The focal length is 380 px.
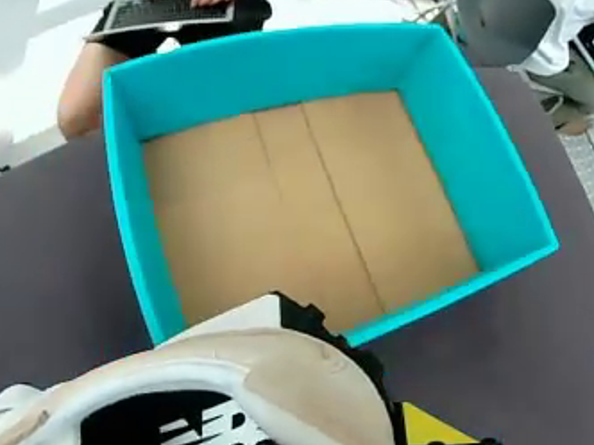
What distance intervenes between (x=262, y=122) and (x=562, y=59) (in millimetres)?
1096

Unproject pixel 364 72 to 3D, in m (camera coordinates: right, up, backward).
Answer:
(0.077, 0.192, -0.448)

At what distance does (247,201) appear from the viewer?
0.422m

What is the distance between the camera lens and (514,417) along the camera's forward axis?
38.0 centimetres

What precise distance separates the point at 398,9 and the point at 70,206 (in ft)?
6.326

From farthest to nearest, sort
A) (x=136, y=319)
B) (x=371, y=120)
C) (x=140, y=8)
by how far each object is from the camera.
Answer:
1. (x=140, y=8)
2. (x=371, y=120)
3. (x=136, y=319)

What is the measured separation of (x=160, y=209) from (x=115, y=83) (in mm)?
150

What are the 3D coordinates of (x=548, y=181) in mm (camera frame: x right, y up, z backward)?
(408, 80, -521)

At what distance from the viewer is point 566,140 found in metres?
1.678

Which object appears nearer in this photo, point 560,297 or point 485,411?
point 485,411

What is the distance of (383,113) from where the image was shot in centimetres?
49.2

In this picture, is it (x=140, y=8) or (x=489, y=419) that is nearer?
(x=489, y=419)

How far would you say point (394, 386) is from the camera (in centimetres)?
38.0

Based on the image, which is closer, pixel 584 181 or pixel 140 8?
pixel 140 8

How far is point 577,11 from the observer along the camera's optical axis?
2.474 ft

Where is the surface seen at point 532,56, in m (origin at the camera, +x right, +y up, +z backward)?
(0.716, 0.573, -0.961)

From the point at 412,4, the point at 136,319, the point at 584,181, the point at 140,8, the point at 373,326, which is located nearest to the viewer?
the point at 373,326

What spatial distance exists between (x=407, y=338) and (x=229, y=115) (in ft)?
1.118

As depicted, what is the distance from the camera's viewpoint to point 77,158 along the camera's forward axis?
41.6 centimetres

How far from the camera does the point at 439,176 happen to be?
1.544ft

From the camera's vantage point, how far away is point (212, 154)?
1.423ft

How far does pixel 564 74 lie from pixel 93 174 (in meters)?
1.359

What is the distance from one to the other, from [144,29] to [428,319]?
0.803 metres
